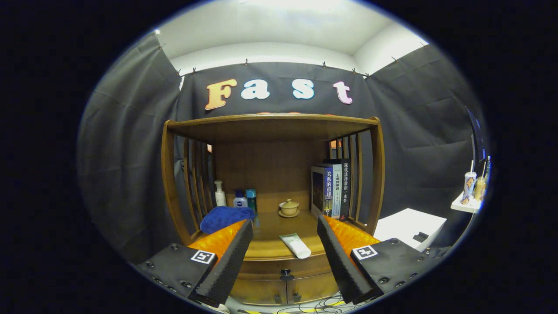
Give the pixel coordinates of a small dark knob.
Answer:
(286, 274)

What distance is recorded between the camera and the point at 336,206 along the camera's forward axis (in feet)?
1.51

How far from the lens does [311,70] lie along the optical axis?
1026 mm

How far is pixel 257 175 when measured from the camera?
64.4 centimetres

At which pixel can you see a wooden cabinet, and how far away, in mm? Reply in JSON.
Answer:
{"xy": [272, 126], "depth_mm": 370}

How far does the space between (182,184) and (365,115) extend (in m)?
1.70

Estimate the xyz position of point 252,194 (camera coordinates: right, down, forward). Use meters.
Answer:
(-0.131, 0.151, 0.579)

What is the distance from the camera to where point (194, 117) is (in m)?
0.97

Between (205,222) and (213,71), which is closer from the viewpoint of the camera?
(205,222)

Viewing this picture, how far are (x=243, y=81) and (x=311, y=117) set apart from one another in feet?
3.35

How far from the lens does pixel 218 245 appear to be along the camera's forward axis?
0.08m

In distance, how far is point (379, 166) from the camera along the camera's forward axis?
0.33 meters

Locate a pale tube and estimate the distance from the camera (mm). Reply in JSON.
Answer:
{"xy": [295, 245], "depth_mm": 319}

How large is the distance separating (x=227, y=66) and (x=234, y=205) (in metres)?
1.32

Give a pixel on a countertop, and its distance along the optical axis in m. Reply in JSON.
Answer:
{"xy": [270, 235], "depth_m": 0.419}

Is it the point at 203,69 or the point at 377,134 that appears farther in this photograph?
the point at 203,69

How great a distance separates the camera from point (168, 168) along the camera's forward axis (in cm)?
27.3

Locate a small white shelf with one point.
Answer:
(469, 207)

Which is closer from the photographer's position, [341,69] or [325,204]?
[325,204]

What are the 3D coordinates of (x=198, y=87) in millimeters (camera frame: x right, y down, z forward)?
(-766, -788, 944)

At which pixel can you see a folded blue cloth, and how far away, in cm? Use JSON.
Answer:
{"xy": [226, 216], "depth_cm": 45.2}

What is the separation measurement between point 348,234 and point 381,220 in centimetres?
81.1

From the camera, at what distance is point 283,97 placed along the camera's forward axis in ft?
3.35
